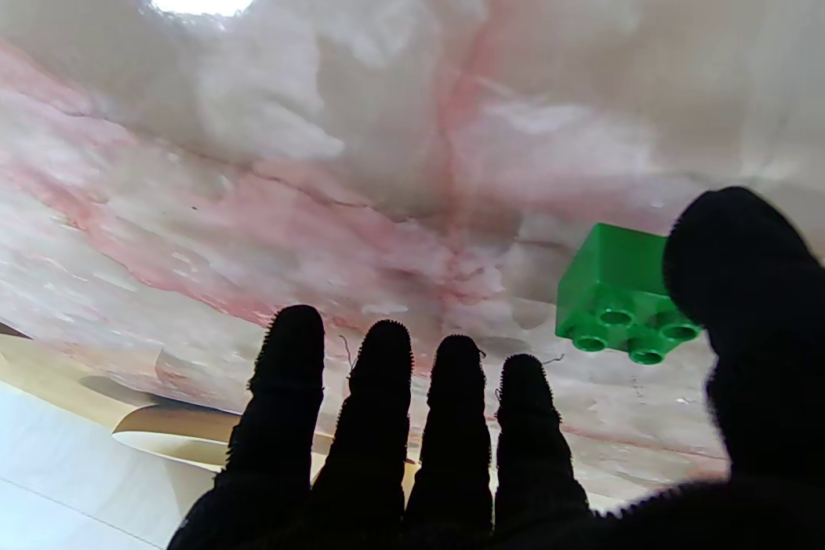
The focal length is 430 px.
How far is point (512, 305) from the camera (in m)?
0.158
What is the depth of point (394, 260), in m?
0.150
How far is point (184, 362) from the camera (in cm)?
33.4
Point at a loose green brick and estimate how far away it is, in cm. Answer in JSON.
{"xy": [619, 294], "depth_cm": 10.5}
